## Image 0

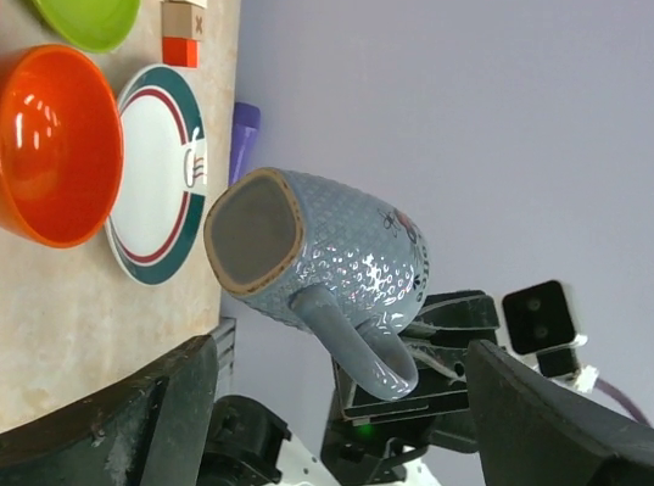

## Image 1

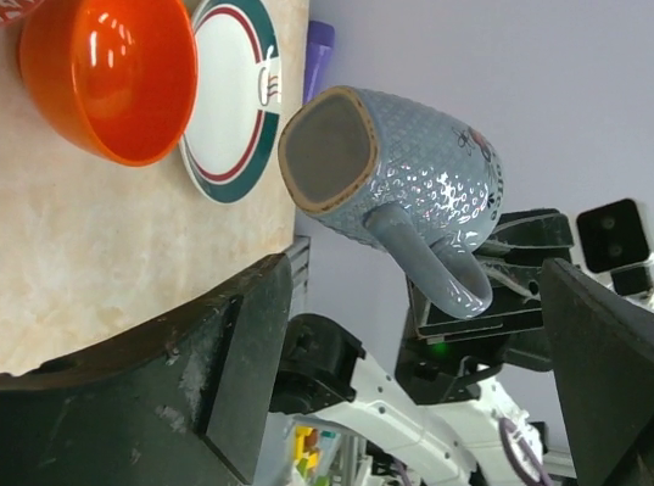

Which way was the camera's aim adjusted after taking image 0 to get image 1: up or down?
down
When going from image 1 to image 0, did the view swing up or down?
up
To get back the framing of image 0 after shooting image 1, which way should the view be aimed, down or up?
up
